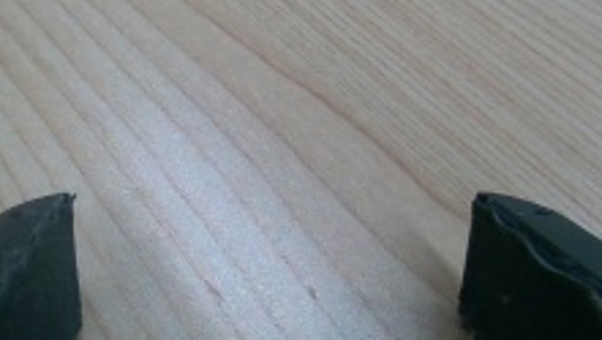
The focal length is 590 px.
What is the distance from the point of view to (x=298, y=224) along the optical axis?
4.52 inches

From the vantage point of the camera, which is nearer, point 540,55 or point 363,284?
point 363,284

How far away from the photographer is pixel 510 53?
145 millimetres

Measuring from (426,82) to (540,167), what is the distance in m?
0.030

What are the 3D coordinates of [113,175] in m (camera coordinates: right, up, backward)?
(-0.038, -0.001, -0.116)

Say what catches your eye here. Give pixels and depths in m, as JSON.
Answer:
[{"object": "wood grain", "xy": [260, 50], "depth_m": 0.138}]

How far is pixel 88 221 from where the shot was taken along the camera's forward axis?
110mm

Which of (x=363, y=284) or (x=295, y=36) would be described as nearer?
(x=363, y=284)

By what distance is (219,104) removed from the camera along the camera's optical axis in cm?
12.8

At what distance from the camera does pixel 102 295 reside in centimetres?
10.2

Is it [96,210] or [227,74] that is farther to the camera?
[227,74]

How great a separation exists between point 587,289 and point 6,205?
3.85 inches

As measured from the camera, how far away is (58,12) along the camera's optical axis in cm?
13.8

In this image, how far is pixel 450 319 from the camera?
0.354 feet

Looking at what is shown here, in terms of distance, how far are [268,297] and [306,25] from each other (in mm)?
69

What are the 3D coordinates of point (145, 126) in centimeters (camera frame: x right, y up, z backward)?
(-3.3, 0.9, -12.3)

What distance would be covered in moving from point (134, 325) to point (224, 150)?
40 millimetres

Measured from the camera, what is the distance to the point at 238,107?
128 mm
